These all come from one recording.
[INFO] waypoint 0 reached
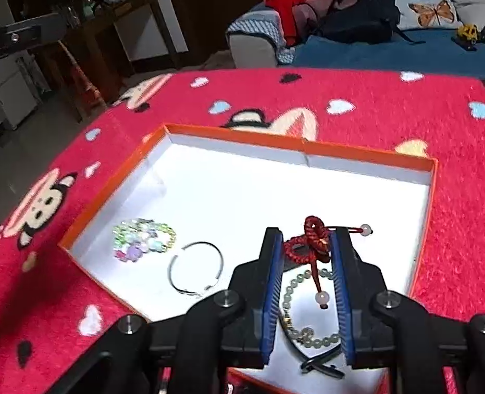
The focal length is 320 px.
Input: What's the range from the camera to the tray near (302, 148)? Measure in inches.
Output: 11.0 inches
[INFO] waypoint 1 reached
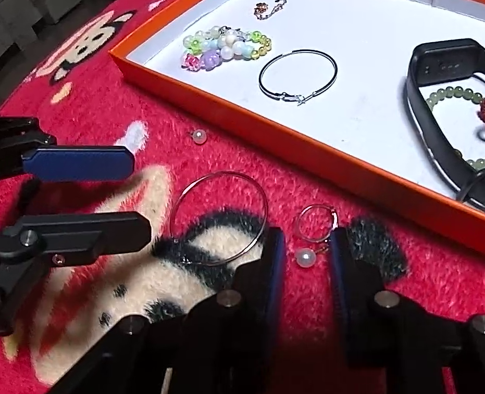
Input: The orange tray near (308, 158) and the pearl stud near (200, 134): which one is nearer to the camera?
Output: the orange tray
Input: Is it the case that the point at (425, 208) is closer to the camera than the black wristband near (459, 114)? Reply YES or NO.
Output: YES
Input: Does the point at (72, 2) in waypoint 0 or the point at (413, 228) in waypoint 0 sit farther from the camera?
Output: the point at (72, 2) in waypoint 0
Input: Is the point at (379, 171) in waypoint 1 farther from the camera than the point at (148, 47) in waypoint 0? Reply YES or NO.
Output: NO
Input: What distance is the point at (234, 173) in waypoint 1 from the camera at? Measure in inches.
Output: 6.3 inches
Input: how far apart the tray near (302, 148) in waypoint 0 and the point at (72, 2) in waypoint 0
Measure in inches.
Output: 120.7 inches
